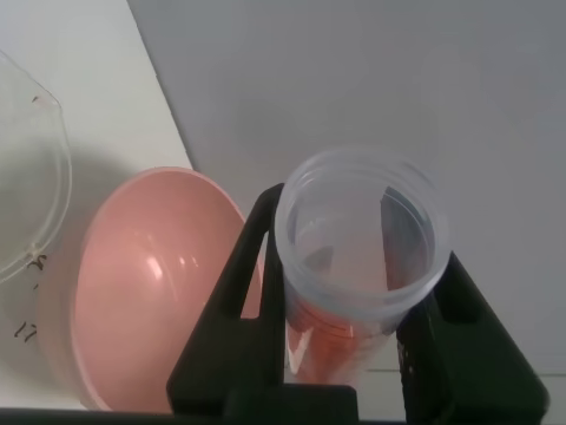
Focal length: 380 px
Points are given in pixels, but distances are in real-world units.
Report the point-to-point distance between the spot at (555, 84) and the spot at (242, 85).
9 in

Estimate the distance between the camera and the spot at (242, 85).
12 in

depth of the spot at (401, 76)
10 in

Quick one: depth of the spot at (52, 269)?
7 in

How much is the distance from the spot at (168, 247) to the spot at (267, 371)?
9 in

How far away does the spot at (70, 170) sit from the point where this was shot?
10 in

